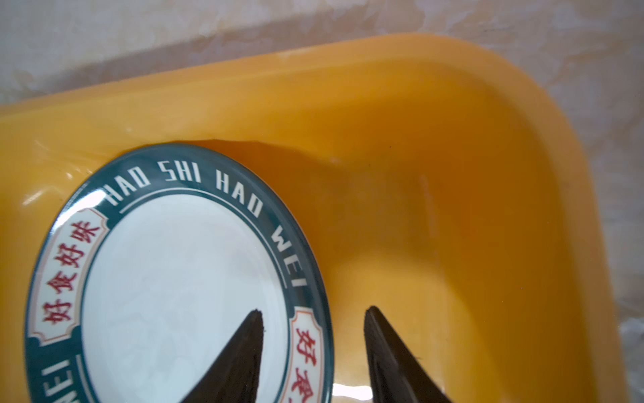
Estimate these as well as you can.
(1) The lettered plate at (x=175, y=247) — how far ahead of the fingertips along the approach axis (cm)? Roughly is fine. Just the number.
Solution: 5
(2) left or right of the jaws: the lettered plate at (x=175, y=247)
Solution: left
